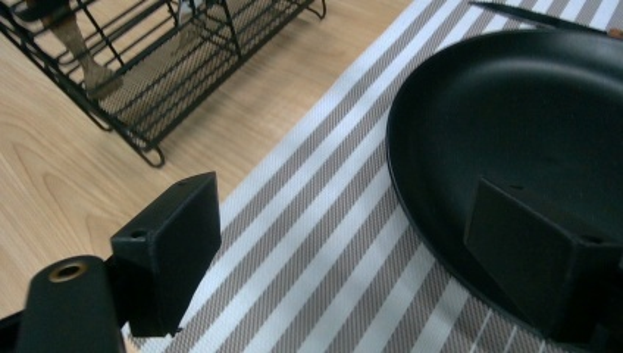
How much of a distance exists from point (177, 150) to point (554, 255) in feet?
0.754

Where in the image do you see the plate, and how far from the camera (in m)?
(529, 125), 0.209 m

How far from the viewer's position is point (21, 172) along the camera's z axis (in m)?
0.239

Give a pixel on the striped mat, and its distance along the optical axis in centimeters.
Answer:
(323, 243), 19.1 centimeters

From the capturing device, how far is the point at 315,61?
0.271 m

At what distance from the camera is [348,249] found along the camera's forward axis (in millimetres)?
188

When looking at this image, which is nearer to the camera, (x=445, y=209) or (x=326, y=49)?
(x=445, y=209)

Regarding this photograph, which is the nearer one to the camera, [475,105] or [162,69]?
[475,105]

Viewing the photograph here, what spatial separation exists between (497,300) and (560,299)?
9.3 centimetres

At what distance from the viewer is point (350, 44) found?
27.8 centimetres

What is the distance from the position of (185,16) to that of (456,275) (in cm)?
23.0

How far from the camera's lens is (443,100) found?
8.72 inches

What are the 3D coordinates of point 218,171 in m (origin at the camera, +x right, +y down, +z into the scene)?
(-0.065, -0.004, 0.224)

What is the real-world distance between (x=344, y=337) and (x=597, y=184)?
171 mm

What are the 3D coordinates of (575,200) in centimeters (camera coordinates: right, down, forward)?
(15.3, 1.4, 18.3)

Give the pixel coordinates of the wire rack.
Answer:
[147, 66]

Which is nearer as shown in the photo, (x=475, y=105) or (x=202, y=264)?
(x=202, y=264)

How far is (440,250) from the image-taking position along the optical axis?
0.514ft

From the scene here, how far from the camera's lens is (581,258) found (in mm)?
60

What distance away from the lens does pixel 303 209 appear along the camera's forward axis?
20.3 cm
